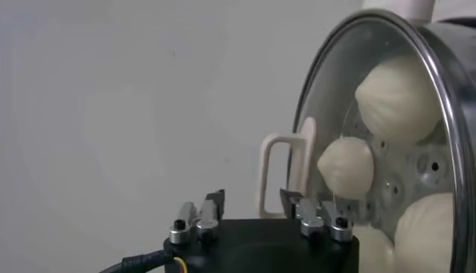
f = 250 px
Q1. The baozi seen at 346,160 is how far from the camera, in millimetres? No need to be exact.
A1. 274 mm

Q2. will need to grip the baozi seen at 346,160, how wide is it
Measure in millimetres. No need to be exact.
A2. 62 mm

